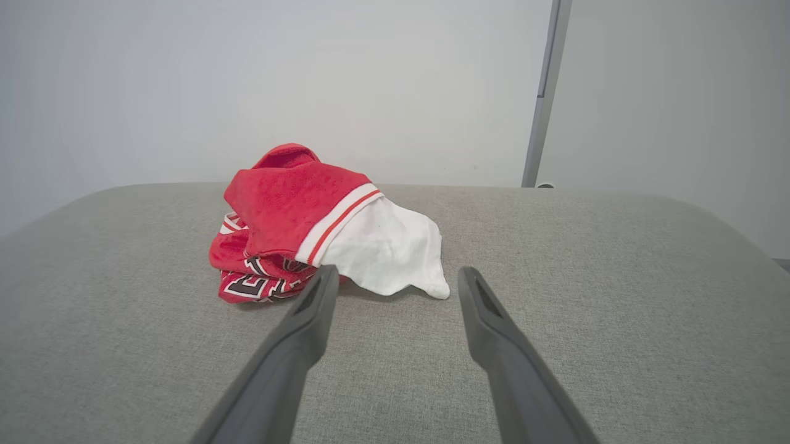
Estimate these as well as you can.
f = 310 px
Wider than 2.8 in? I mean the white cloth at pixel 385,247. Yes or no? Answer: Yes
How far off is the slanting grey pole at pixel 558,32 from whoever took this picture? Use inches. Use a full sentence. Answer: In this image, the depth of the slanting grey pole at pixel 558,32 is roughly 20.5 in.
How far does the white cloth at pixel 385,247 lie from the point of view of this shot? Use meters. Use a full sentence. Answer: The z-distance from the camera to the white cloth at pixel 385,247 is 0.261 m.
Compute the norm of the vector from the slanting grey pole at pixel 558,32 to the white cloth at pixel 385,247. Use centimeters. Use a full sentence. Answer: Measured in 3D, the distance from the slanting grey pole at pixel 558,32 to the white cloth at pixel 385,247 is 52.4 cm.
